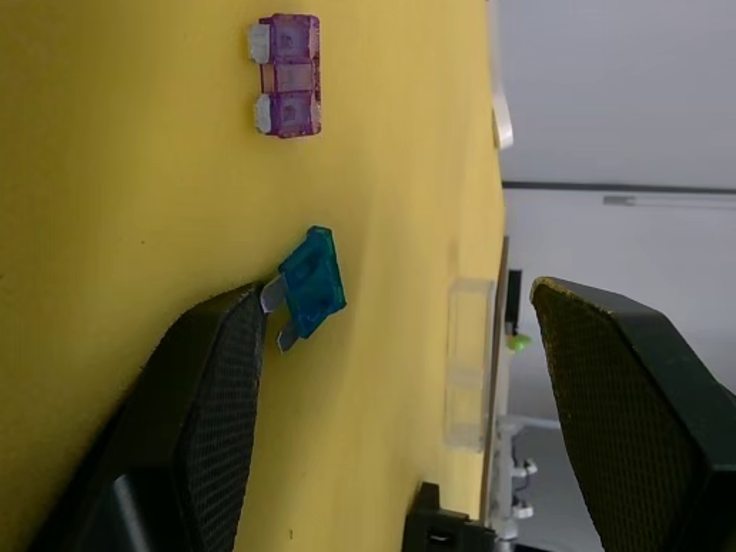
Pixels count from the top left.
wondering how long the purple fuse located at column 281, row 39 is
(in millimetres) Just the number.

20

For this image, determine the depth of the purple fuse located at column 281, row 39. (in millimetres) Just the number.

91

